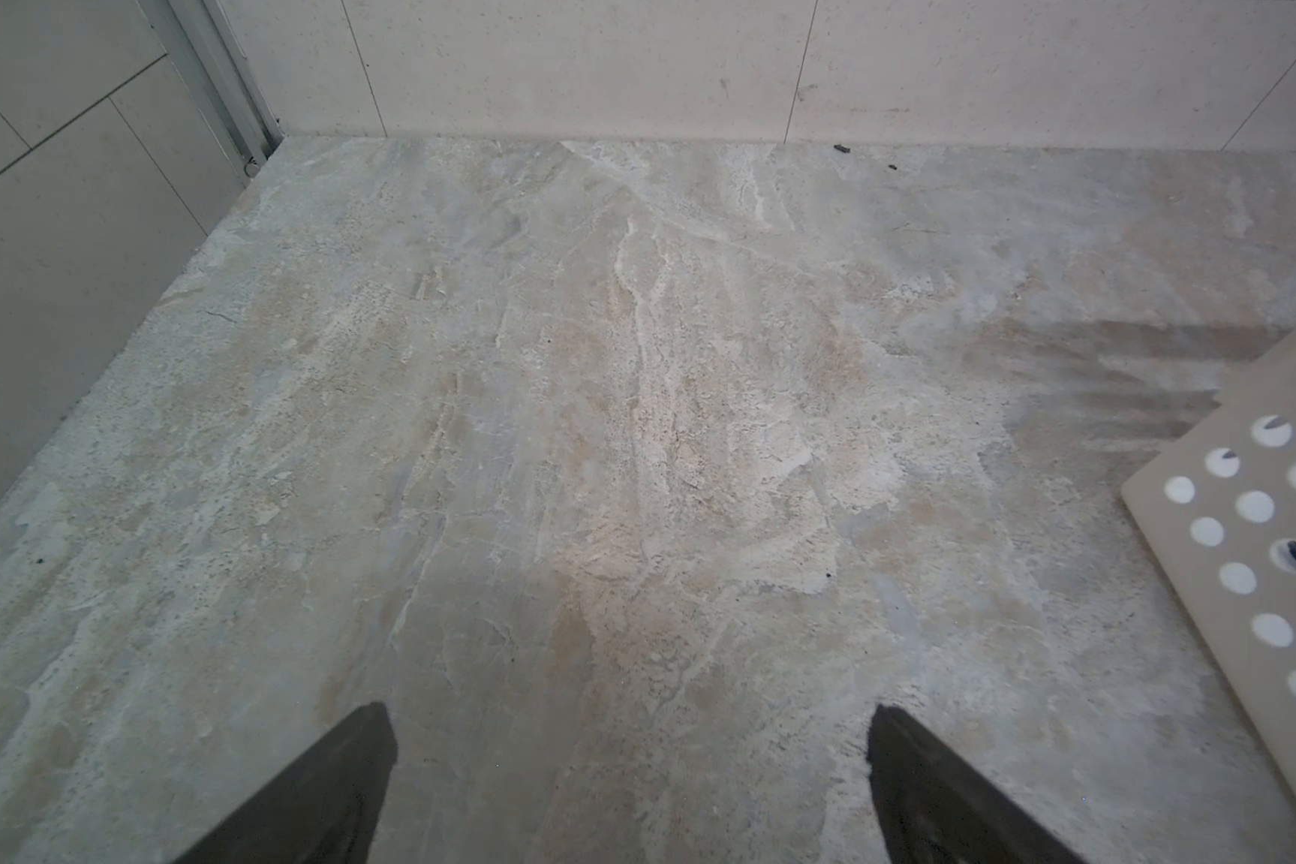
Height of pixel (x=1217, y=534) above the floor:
27 millimeters
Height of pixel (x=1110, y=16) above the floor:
59 millimeters
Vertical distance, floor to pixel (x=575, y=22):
54 millimeters
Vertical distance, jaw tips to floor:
65 millimeters
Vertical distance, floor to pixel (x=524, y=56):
36 millimeters
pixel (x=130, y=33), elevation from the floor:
59 millimeters
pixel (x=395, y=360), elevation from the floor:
0 millimeters
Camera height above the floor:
171 millimeters
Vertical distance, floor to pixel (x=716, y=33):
49 millimeters
